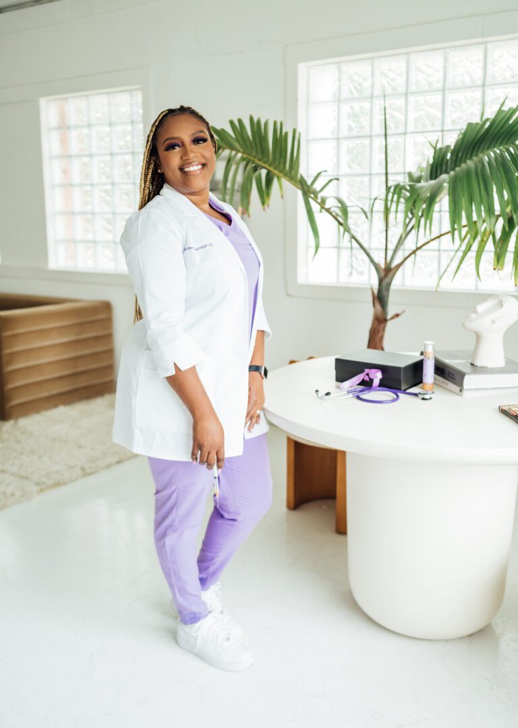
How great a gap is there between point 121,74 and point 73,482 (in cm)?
297

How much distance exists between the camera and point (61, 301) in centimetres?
515

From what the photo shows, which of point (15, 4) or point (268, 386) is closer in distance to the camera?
point (268, 386)

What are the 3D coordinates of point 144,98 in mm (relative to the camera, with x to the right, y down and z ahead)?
(-797, -1842, 4688)

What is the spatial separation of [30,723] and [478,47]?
141 inches

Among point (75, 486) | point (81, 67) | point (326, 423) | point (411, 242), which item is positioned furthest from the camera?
point (81, 67)

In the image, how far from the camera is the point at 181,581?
1917mm

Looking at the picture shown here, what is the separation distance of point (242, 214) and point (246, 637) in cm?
275

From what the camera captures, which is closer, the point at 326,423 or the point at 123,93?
the point at 326,423

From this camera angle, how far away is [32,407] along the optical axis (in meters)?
4.58

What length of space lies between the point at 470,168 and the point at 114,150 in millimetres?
3312

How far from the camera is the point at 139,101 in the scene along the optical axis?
497cm

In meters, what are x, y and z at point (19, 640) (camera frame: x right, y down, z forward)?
(-0.73, 0.84, 2.07)

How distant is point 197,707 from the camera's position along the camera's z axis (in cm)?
175

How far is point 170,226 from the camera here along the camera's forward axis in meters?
1.65

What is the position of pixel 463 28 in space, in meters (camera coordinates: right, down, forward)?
(1.03, -1.69, 3.41)

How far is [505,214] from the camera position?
256 centimetres

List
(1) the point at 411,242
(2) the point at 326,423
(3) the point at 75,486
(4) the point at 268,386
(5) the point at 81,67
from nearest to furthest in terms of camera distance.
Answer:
1. (2) the point at 326,423
2. (4) the point at 268,386
3. (3) the point at 75,486
4. (1) the point at 411,242
5. (5) the point at 81,67

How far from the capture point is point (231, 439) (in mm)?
1787

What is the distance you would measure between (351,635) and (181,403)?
931mm

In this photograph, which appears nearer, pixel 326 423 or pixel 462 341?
pixel 326 423

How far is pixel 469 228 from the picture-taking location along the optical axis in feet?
8.61

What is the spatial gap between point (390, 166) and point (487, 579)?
266 cm
